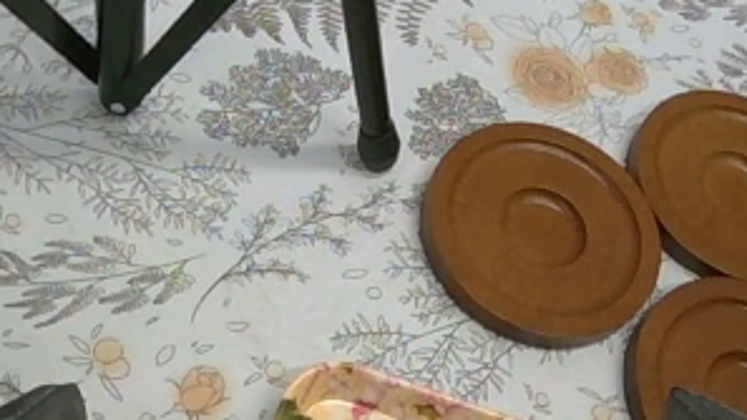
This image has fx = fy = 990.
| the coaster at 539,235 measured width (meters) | 0.107 |
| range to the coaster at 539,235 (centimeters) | 43.8 |
